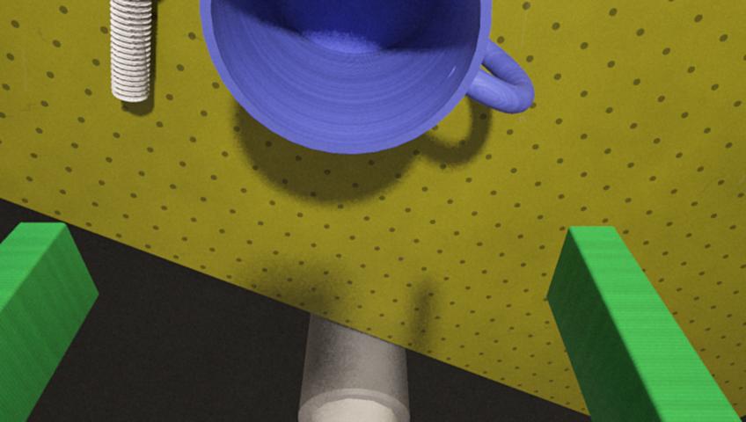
Q: my fingertips and point (659, 182): how far apart? (in m) Roughly is fine. Reply in plain English.
A: 0.25 m from the fingertips.
Q: how much left or right till im lined up with the bolt
(in m) Roughly is fine. Reply in plain English.
A: Should be 0.09 m to the left.
Q: How far to go forward till I'm level with the mug? (in m) Roughly is fine. Reply in plain English.
A: Approx. 0.13 m.
Q: How far forward until the jaws are level with point (189, 112)? (in m) Roughly is fine. Reply in plain English.
A: Something like 0.15 m.
Q: What left-right shift would put the TCP in line with point (663, 25)? (in m) Roughly is fine. Reply in plain English.
A: Approximately 0.14 m to the right.
